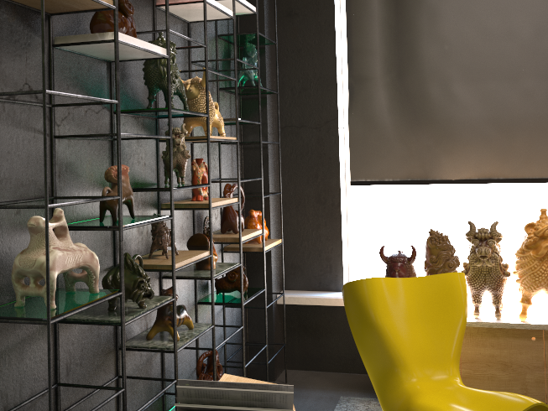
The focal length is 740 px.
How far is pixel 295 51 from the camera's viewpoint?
5.26 meters

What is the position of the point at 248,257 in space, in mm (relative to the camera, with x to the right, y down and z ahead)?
(-175, 350, 5137)

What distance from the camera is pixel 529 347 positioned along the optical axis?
14.6 feet

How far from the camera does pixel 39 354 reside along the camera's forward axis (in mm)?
2593

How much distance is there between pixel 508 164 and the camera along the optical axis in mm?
4987

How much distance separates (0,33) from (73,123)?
0.55 metres

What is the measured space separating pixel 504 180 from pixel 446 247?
2.75 ft

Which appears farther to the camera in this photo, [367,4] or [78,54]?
[367,4]

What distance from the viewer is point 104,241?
10.1ft

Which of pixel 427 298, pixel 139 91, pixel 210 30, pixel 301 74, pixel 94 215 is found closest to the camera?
pixel 94 215

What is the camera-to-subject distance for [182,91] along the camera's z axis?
3.37 meters

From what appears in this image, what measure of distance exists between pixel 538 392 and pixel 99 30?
325 centimetres

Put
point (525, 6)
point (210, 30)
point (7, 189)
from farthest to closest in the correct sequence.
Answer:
point (525, 6), point (210, 30), point (7, 189)

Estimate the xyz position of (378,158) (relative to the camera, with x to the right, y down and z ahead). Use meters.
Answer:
(0.72, -0.32, 5.17)

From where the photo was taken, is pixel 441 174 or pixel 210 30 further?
pixel 441 174

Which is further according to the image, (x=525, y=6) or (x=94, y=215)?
(x=525, y=6)

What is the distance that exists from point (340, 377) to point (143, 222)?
2842 millimetres

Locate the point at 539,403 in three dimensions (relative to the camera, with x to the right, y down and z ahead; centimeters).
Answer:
(112, 84, 336)

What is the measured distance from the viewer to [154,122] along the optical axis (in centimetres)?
359

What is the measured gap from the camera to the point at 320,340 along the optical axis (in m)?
5.37

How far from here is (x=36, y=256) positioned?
2.27 m

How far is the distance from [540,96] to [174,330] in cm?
305

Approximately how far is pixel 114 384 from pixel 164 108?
1.18 meters
